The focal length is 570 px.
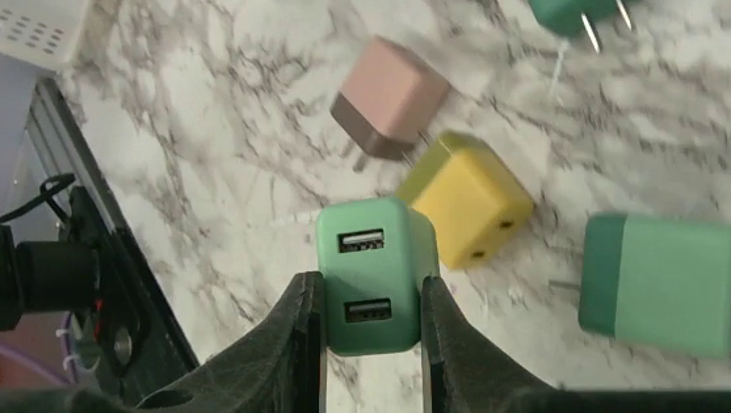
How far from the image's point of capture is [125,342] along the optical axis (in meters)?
0.48

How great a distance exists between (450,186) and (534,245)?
4.2 cm

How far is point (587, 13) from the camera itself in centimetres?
20.2

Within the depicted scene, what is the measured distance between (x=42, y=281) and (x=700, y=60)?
0.49 m

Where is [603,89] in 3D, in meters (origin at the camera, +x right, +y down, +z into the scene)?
(0.090, -0.044, 0.211)

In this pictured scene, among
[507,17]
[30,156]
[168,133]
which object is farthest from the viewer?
[30,156]

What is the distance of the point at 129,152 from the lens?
1.668 ft

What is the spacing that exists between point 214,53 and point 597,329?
330 mm

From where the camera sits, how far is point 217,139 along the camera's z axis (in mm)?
405

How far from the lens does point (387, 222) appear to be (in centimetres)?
14.1

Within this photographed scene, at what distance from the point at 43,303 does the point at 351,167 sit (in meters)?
0.33

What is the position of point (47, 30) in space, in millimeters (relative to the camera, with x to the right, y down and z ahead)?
(-302, -167, 558)

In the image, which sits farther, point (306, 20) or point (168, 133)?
point (168, 133)

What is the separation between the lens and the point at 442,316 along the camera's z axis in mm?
109

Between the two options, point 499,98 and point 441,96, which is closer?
point 499,98

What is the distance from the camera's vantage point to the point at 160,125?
0.47 m

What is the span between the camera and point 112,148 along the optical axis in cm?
53.7
